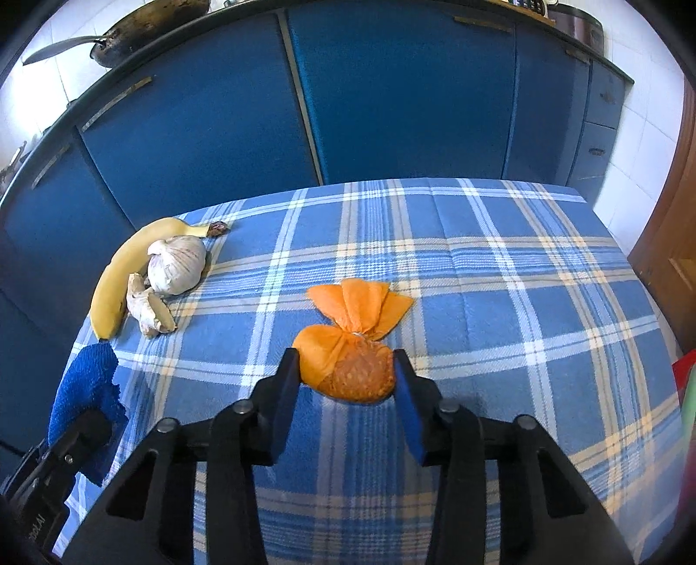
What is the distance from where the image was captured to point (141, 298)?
0.513ft

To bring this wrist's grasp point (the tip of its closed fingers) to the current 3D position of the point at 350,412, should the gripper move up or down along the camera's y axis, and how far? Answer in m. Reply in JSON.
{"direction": "down", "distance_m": 0.022}

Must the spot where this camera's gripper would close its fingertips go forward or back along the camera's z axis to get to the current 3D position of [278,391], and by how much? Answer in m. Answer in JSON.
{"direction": "back", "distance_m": 0.042}

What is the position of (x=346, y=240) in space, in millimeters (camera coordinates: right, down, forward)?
(0, -33, 185)

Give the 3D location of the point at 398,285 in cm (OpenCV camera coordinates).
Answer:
(3.1, -0.1, 15.6)

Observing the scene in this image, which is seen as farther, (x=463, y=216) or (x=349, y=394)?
(x=463, y=216)

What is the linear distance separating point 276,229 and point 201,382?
0.425 feet

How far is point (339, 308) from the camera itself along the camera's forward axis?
0.14m

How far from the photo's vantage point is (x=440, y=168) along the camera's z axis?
50.6 centimetres

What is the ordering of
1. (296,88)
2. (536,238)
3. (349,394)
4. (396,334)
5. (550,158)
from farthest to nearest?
(550,158)
(296,88)
(536,238)
(396,334)
(349,394)

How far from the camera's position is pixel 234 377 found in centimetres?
13.6

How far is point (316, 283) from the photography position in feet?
0.55

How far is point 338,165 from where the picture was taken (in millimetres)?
447

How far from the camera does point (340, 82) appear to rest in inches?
13.02

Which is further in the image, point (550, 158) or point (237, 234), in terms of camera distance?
point (550, 158)

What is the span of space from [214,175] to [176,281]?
0.31 m

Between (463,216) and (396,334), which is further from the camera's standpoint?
(463,216)

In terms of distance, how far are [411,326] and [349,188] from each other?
147 mm

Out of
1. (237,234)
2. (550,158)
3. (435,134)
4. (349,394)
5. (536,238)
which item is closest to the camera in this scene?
(349,394)

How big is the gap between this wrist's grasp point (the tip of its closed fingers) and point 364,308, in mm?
28

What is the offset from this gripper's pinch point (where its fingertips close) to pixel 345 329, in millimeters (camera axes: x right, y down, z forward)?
(-1, -16, 2)

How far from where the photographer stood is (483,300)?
0.14 meters

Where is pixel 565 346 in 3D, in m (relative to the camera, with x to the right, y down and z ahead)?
(0.124, 0.033, 0.110)

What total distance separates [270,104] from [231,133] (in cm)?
7.7

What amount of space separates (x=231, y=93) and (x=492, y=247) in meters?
0.40

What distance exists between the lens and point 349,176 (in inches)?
18.50

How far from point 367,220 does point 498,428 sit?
6.47 inches
